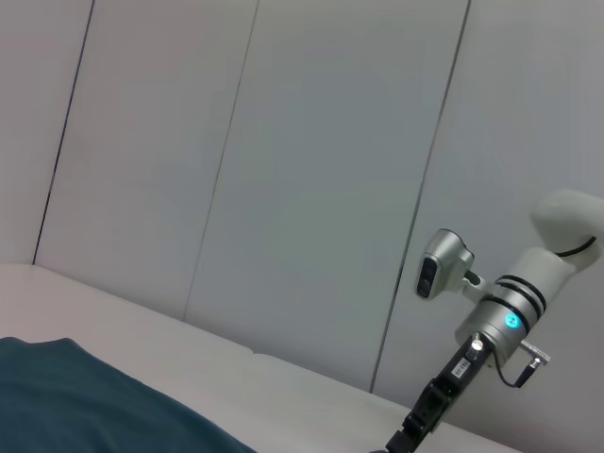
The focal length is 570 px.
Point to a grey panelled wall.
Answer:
(283, 170)

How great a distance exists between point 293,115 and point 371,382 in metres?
0.479

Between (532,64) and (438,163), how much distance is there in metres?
0.198

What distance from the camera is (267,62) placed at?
3.476ft

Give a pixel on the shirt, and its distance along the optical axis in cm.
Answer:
(85, 406), 58.5 cm

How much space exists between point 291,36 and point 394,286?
487mm

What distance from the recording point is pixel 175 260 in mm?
1106

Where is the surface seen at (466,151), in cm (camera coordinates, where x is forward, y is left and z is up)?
(89.9, -26.6, 12.4)

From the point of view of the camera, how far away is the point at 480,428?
854 mm

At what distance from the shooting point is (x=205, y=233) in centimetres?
108.4

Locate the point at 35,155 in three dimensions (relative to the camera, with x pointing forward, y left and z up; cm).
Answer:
(117.6, 52.7, 15.3)

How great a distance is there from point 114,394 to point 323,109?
1.950 feet

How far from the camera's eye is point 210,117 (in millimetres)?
1098

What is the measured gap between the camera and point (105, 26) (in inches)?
47.61

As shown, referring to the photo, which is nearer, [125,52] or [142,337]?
[142,337]

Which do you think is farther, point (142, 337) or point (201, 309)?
point (201, 309)

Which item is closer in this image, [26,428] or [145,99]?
[26,428]

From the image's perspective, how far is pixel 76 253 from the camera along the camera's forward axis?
3.915 ft

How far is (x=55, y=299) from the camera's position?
100.1cm
